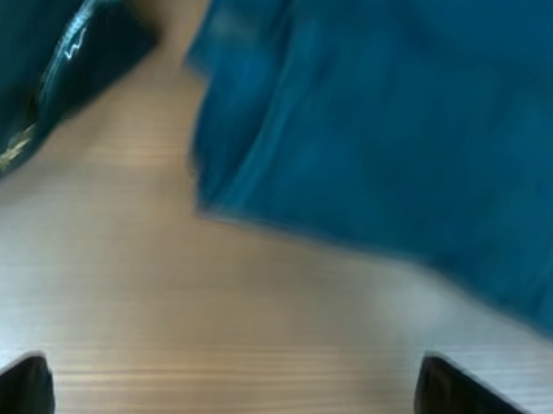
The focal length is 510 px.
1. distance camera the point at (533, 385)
Approx. 17.0 inches.
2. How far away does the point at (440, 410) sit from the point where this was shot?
Approx. 3.4 inches.
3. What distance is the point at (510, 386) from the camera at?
Approx. 16.8 inches.
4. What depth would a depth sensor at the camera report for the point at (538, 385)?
Approx. 17.1 inches.
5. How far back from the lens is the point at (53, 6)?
Approx. 7.8 inches.
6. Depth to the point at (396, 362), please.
Approx. 15.4 inches.
